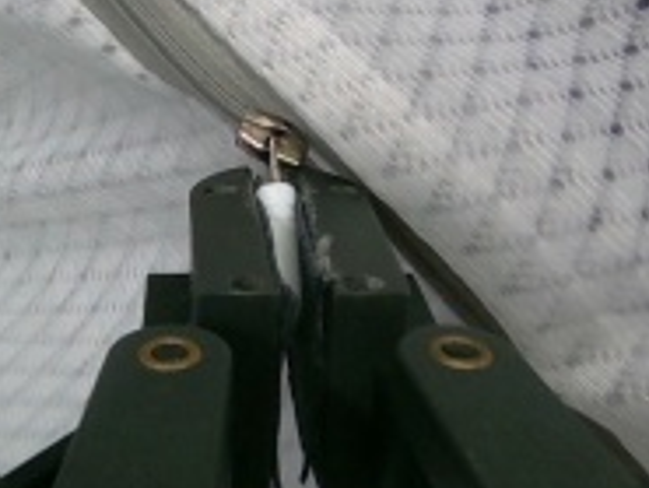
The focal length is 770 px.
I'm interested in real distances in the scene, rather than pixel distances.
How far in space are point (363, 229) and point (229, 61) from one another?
0.147ft

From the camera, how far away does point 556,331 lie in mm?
117

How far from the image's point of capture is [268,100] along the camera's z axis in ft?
0.362

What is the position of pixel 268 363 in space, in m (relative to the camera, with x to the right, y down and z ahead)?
(-0.006, 0.012, 0.077)

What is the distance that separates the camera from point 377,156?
111mm

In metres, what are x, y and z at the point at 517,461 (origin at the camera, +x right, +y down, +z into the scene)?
(0.014, 0.016, 0.059)

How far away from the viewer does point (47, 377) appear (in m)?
0.137

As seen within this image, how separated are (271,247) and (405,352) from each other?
0.81 inches

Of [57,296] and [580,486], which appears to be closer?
[580,486]

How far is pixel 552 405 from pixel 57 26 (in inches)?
3.97

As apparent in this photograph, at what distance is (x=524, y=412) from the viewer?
0.065 meters

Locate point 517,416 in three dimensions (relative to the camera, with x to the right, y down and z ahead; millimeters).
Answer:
(15, 14, 64)

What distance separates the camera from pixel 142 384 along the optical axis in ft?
0.209

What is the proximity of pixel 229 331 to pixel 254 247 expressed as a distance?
0.011 m

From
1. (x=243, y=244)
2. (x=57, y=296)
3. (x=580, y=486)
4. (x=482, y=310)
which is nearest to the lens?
(x=580, y=486)

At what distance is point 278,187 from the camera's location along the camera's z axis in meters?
0.097

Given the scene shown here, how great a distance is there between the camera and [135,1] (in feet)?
0.392

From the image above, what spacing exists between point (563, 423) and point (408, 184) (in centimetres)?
5.5

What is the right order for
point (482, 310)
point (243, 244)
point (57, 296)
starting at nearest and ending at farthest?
1. point (243, 244)
2. point (482, 310)
3. point (57, 296)

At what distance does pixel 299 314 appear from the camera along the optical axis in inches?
3.47

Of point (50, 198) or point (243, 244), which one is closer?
point (243, 244)

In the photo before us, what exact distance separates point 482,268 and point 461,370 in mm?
45
